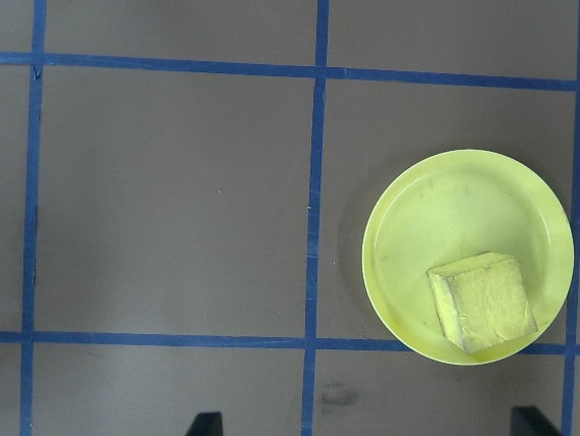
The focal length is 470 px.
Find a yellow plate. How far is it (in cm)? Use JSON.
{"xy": [464, 203], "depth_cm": 41.6}
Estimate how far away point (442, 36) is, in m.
0.414
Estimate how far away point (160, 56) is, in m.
0.402
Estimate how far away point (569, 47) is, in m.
0.420
